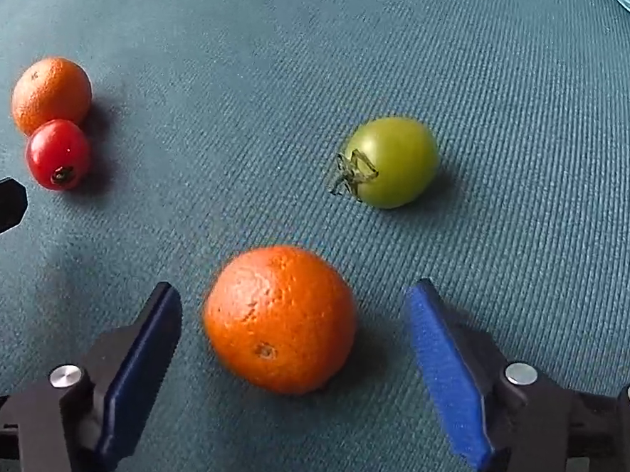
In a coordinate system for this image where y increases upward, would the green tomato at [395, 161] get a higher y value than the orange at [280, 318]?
Yes.

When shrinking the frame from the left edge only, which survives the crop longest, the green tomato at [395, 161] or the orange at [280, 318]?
The green tomato.

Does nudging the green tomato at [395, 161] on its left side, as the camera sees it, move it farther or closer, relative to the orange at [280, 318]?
Farther.

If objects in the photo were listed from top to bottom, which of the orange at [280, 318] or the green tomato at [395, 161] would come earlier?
The green tomato.

